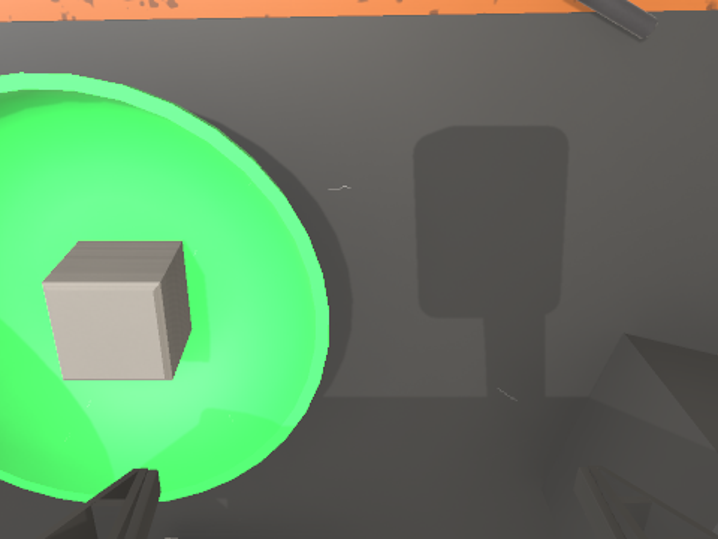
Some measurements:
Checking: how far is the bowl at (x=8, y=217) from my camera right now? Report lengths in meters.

0.158 m

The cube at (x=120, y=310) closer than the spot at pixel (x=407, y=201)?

yep

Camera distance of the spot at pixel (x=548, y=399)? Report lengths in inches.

7.7 in

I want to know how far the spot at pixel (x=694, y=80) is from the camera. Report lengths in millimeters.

155 mm

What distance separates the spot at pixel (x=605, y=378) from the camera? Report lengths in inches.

7.4 in

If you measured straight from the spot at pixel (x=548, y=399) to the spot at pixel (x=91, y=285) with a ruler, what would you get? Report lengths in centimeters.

13.3 cm

